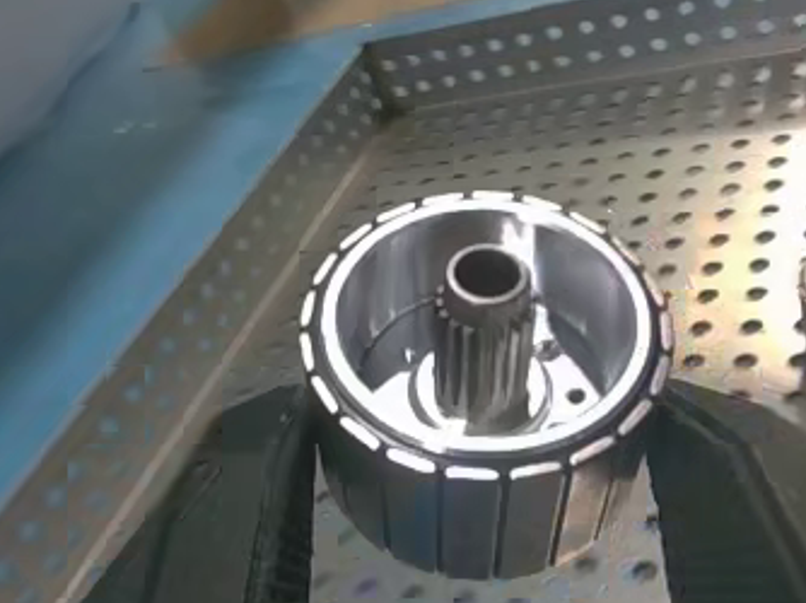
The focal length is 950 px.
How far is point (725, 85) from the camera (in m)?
0.387
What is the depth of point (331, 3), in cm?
66.4
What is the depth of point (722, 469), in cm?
8.1
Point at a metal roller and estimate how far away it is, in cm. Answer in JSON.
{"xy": [486, 338], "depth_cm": 9.5}
